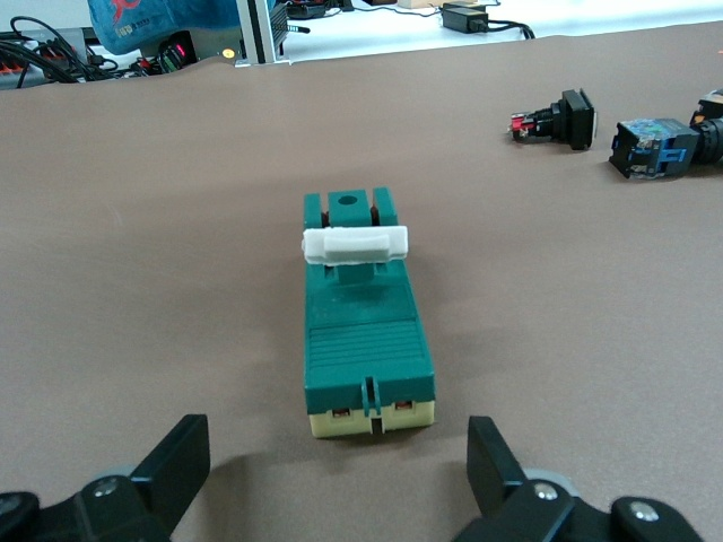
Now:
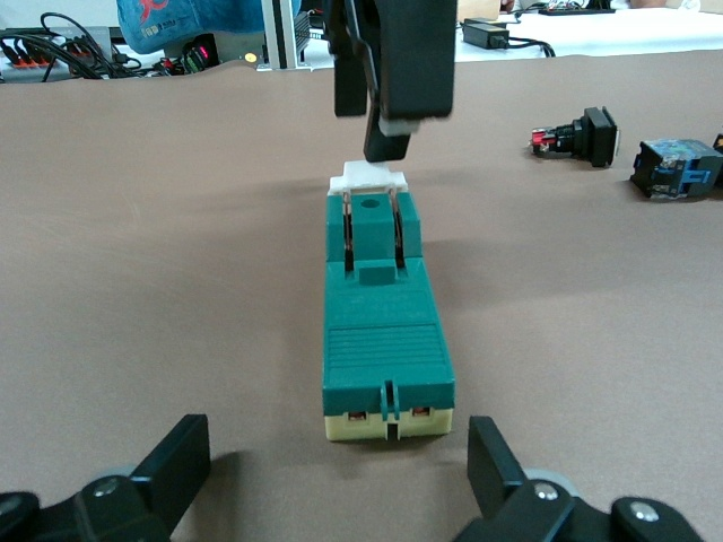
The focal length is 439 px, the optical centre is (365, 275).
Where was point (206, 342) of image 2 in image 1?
[191, 347]
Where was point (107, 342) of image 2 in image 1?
[93, 352]
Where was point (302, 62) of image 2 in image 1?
[280, 56]
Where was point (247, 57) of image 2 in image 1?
[225, 52]
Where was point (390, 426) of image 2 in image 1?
[374, 421]
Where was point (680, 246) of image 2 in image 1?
[658, 226]
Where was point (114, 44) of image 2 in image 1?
[89, 45]
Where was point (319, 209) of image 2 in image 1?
[298, 208]
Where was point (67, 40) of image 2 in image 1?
[39, 43]
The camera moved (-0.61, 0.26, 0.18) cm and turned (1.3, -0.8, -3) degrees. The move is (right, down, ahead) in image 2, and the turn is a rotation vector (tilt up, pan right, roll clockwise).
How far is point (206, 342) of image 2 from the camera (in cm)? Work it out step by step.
Match in image 1: (191, 347)
Lens distortion: small
With the camera's turn undone = (191, 347) rotated by (-1.3, 0.8, 3) degrees = (194, 348)
Disparity in x = 194 - 206 = -12 px
Pixels from centre = 194 - 365 = -171 px
Depth = (focal length * move right - pixels from centre * move ahead) / disparity = (439 * (-0.61) - (-171) * 0.18) / (-12) = (-267.79 - (-30.78)) / (-12) = -237.01 / (-12) = 19.8 cm
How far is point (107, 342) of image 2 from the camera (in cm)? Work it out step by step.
Match in image 1: (93, 352)
Lens distortion: small
With the camera's turn undone = (93, 352) rotated by (-1.3, 0.8, 3) degrees = (96, 347)
Disparity in x = 96 - 107 = -11 px
Pixels from centre = 96 - 365 = -269 px
Depth = (focal length * move right - pixels from centre * move ahead) / disparity = (439 * (-0.61) - (-269) * 0.18) / (-11) = (-267.79 - (-48.42)) / (-11) = -219.37 / (-11) = 19.9 cm
